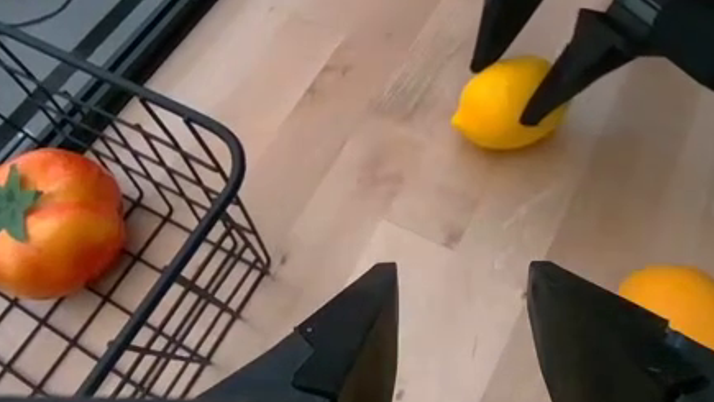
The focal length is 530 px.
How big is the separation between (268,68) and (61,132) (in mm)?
137

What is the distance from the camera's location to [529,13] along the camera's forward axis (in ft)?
0.955

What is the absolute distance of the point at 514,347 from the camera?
26.8 centimetres

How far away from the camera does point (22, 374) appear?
0.313 meters

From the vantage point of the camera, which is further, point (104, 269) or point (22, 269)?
point (104, 269)

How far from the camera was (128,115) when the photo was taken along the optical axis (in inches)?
15.12

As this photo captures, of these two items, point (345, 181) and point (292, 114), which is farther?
point (292, 114)

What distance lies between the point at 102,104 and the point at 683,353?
381 mm

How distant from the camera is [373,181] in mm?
327

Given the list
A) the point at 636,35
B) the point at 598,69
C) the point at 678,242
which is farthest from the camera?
the point at 678,242

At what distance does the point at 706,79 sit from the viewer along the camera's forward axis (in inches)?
7.65

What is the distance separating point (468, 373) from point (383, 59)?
0.701 ft

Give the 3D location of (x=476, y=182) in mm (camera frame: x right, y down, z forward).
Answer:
(72, -11, 313)

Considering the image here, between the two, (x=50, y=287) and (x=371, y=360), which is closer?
(x=371, y=360)

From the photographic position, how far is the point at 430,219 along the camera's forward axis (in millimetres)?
308

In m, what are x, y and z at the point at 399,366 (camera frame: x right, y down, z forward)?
(0.023, 0.086, 0.276)

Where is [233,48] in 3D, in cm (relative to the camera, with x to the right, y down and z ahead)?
(-8.7, -11.0, 39.5)

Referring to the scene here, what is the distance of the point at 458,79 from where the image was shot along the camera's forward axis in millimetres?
348

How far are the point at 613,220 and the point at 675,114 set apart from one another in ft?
0.280

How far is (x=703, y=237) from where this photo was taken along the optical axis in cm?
27.3

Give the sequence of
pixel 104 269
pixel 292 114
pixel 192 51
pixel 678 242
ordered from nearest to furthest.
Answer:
1. pixel 678 242
2. pixel 104 269
3. pixel 292 114
4. pixel 192 51

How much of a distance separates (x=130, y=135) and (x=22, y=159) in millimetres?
85

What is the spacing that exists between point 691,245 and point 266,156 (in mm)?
257
